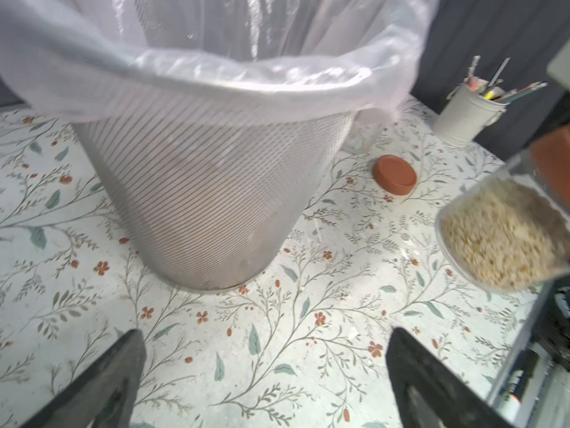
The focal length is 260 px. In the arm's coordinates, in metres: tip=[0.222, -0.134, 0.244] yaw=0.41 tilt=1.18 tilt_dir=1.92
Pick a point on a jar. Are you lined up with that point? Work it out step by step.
Jar: pixel (560, 198)
Where the gripper would land if lowered vertically: (229, 401)
Offset right in the picture ≈ 0.184 m
Offset up in the picture ≈ 0.079 m
Picture right, in the arm's axes = (cos(yaw), sin(yaw)) = (cos(0.41), sin(0.41)) = (0.917, 0.399)
Picture up, in the arm's axes = (-sin(yaw), cos(yaw)) = (-0.399, 0.917)
Move = offset right × picture right + offset up × picture up = 0.184 × (0.917, 0.399) + 0.079 × (-0.399, 0.917) = (0.137, 0.146) m
Target = tip + move = (0.222, -0.134) + (0.137, 0.146) = (0.359, 0.012) m
Distance to move = √(0.137² + 0.146²) = 0.200 m
Lined up (within 0.02 m)? 0.200 ≥ 0.02, so no
